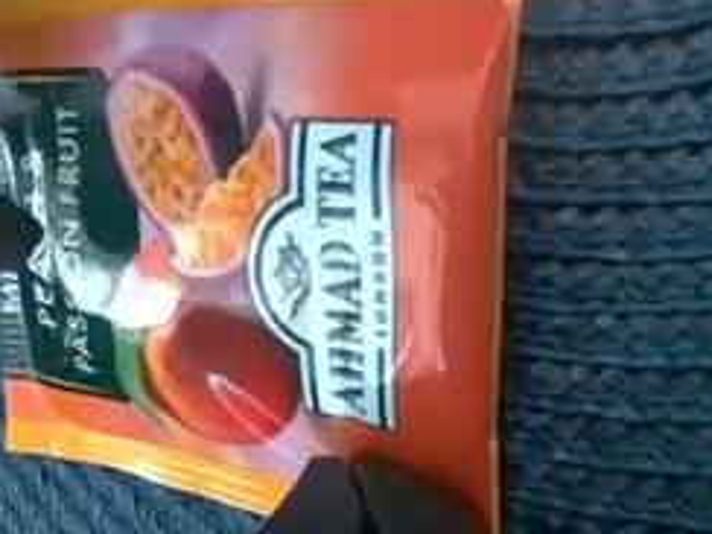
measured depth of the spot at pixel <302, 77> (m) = 0.097
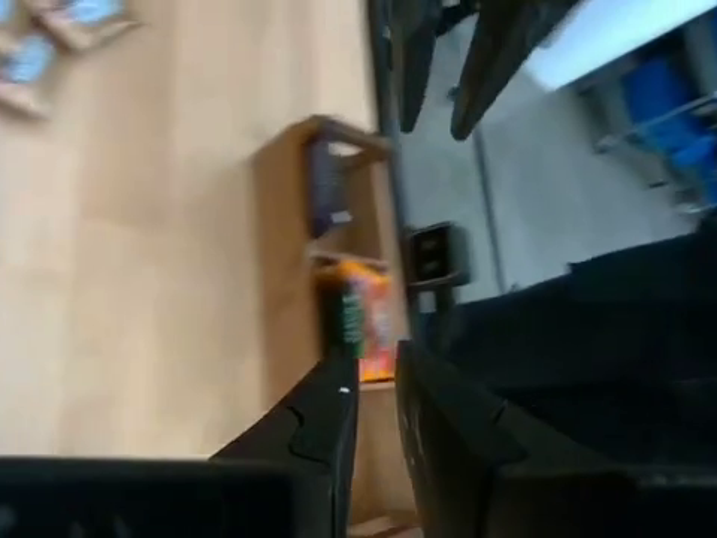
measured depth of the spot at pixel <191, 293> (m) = 0.268
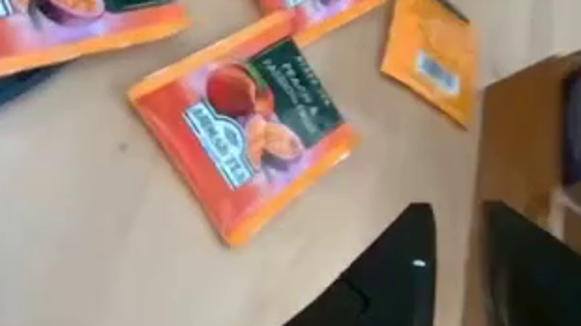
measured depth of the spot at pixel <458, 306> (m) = 0.277
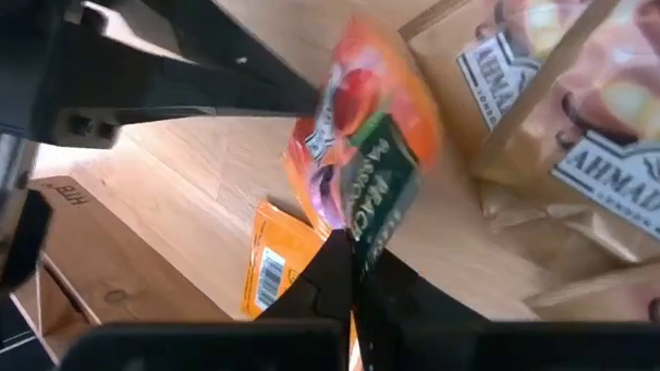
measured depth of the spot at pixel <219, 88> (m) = 0.117
